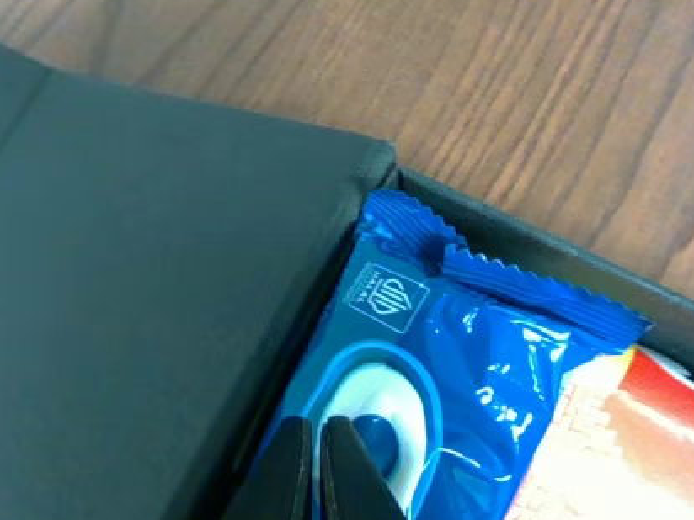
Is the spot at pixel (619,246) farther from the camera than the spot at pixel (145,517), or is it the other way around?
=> The spot at pixel (619,246).
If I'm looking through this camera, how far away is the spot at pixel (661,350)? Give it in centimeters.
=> 14.0 centimetres.
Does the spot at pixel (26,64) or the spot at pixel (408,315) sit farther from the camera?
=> The spot at pixel (26,64).
